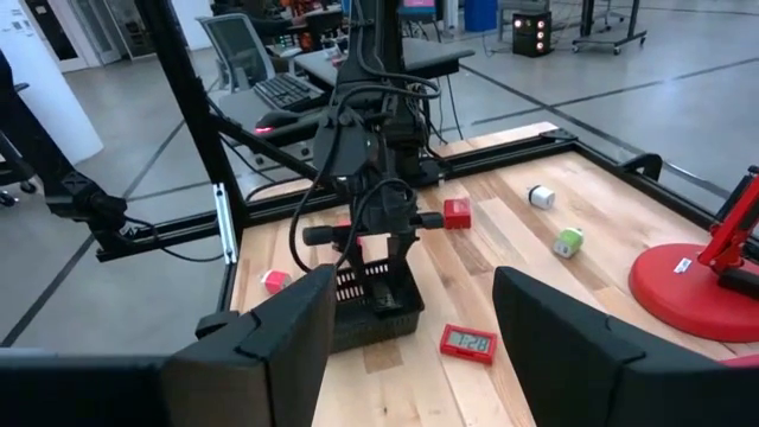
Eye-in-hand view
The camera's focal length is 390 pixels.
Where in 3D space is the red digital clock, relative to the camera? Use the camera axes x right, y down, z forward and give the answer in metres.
[0.106, 0.152, 0.459]
